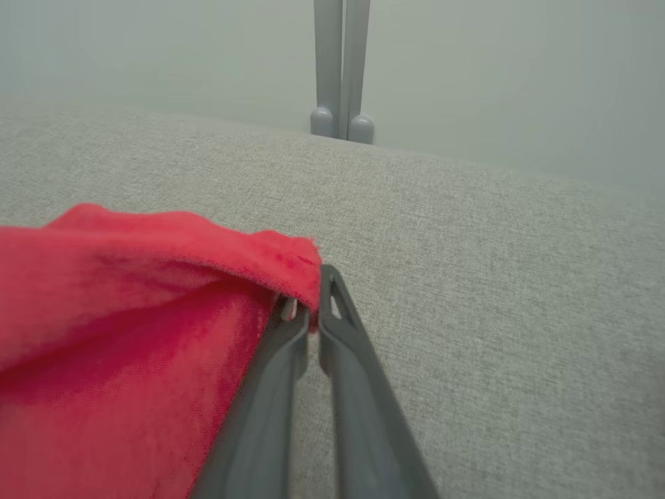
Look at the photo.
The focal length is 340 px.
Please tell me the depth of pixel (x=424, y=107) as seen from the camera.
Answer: 19.8in.
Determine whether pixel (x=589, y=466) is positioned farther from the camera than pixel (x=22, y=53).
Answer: No.
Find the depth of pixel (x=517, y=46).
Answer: 16.3in.
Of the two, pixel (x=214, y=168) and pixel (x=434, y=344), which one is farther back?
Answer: Pixel (x=214, y=168).
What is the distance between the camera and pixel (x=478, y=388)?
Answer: 5.7in.
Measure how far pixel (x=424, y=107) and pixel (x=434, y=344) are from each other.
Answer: 17.1in.
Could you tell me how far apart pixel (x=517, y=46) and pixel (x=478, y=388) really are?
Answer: 16.9in.
